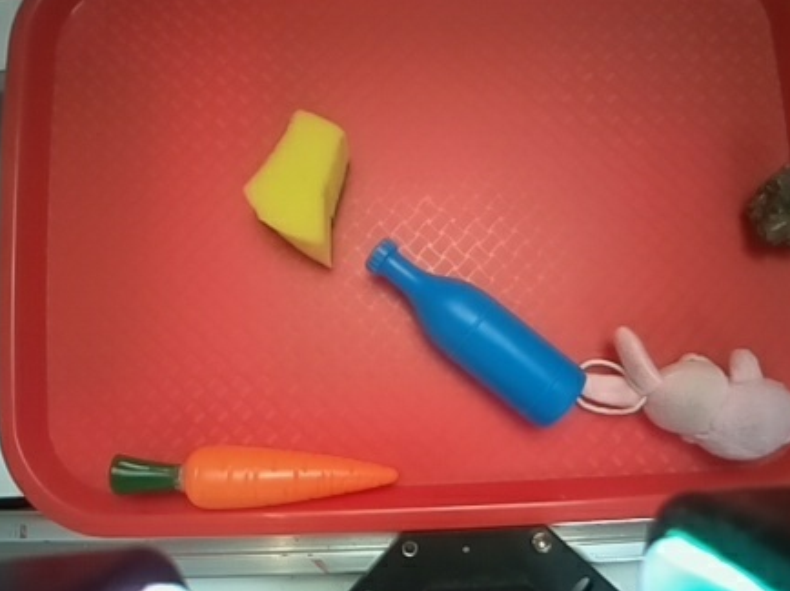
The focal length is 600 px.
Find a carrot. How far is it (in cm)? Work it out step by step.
Pixel: (219, 477)
Endpoints: (110, 477), (395, 477)
Size in pixels = 395 - 110 = 285 px
Actual size ≈ 12.2 cm
Distance from the camera = focal length · actual size / size in pixels = 600 · 12.2 / 285 = 25.7 cm
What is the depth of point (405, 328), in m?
0.28
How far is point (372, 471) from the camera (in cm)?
26.5
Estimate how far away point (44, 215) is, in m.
0.28
